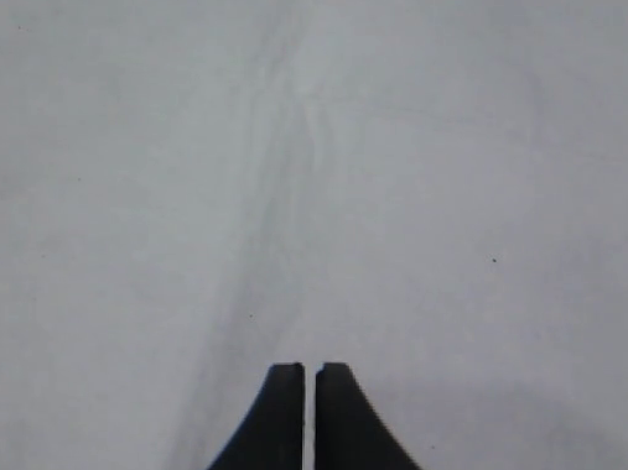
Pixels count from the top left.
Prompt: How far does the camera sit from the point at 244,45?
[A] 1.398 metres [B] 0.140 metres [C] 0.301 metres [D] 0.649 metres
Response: C

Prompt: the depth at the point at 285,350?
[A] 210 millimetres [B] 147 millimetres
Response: A

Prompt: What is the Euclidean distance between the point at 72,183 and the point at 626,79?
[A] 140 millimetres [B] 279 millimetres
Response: B

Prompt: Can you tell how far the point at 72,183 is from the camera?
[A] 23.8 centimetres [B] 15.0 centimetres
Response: A

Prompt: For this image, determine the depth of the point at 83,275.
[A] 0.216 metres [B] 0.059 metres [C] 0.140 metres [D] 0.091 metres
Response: A

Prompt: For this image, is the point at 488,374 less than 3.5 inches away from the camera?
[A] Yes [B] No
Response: B

